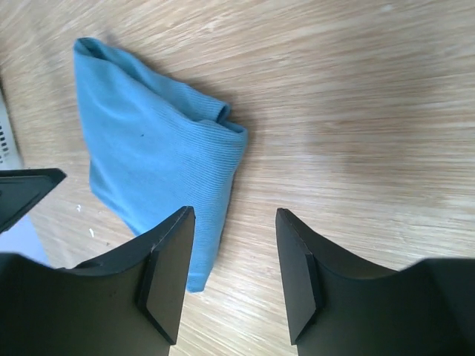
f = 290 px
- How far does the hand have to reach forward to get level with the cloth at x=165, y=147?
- Roughly 6.6 cm ahead of the tips.
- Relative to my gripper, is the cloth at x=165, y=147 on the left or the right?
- I'd say left.
